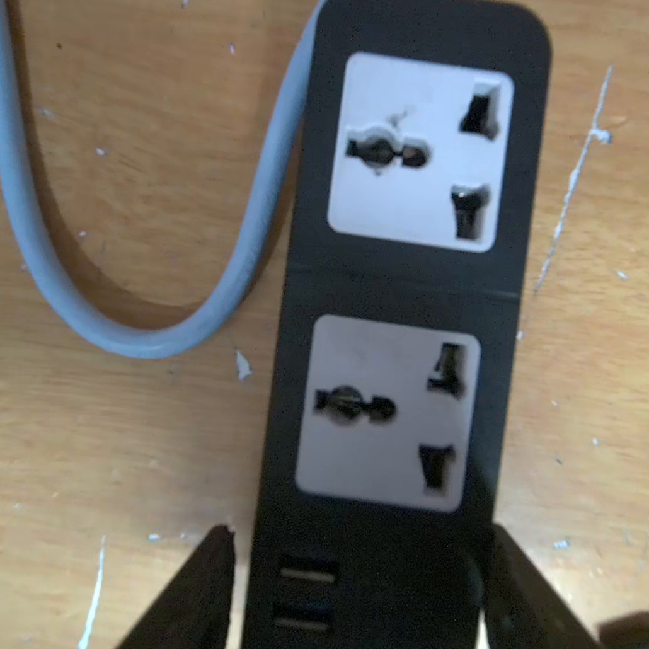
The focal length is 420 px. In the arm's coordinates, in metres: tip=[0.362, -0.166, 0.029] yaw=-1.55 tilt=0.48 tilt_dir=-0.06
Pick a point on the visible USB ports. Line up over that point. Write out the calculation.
Visible USB ports: at (309, 574)
Going straight down, the gripper lands at: (347, 545)
Error right in the picture ≈ -0.008 m
Error up in the picture ≈ 0.002 m
Picture right, in the arm's axes = (cos(yaw), sin(yaw)) = (cos(-1.55), sin(-1.55)) = (0.021, -1.000)
Picture up, in the arm's axes = (-sin(yaw), cos(yaw)) = (1.000, 0.021)
Move = error right × picture right + error up × picture up = -0.008 × (0.021, -1.000) + 0.002 × (1.000, 0.021) = (0.002, 0.008) m
New position = tip + move = (0.362, -0.166) + (0.002, 0.008) = (0.364, -0.158) m
Length of the move = √(0.002² + 0.008²) = 0.008 m
Lined up to begin with (within 0.02 m)? 0.008 < 0.02, so yes
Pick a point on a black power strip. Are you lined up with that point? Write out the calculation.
Black power strip: at (409, 287)
Going straight down, the gripper lands at: (347, 545)
Error right in the picture ≈ 0.011 m
Error up in the picture ≈ 0.054 m
Picture right, in the arm's axes = (cos(yaw), sin(yaw)) = (cos(-1.55), sin(-1.55)) = (0.021, -1.000)
Picture up, in the arm's axes = (-sin(yaw), cos(yaw)) = (1.000, 0.021)
Move = error right × picture right + error up × picture up = 0.011 × (0.021, -1.000) + 0.054 × (1.000, 0.021) = (0.054, -0.010) m
New position = tip + move = (0.362, -0.166) + (0.054, -0.010) = (0.416, -0.176) m
Length of the move = √(0.054² + (-0.010)²) = 0.055 m
Lined up (within 0.02 m)? 0.055 ≥ 0.02, so no
